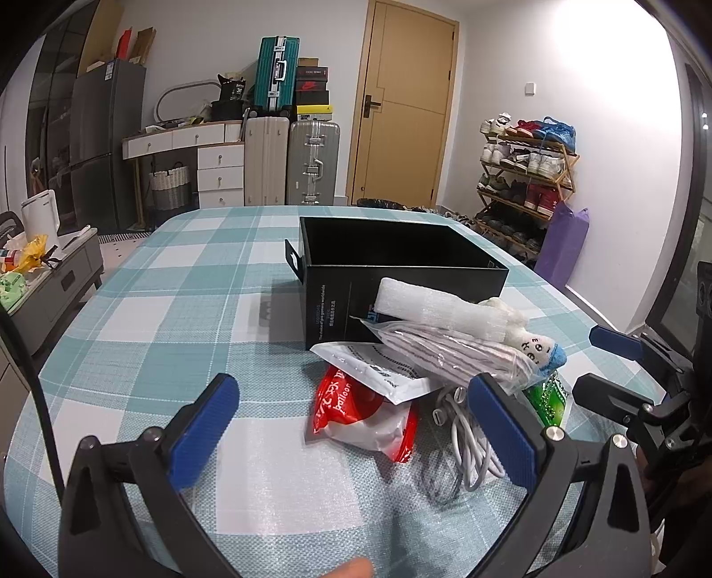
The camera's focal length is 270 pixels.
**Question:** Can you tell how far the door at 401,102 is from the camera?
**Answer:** 1977 mm

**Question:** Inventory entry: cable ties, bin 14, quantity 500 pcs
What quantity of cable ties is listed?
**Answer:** 500 pcs

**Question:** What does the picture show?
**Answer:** Gripper jaws face a cloth-covered table holding an open black box and a pile of packets and cables, with suitcases, a door and a shoe rack behind.

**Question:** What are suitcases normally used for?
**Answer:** Carrying belongings when travelling

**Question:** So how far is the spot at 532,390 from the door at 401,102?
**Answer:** 2567 mm

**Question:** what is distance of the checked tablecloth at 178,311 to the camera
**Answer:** 227 mm

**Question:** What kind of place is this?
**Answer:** A room in a home

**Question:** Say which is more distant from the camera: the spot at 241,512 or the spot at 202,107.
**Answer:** The spot at 202,107

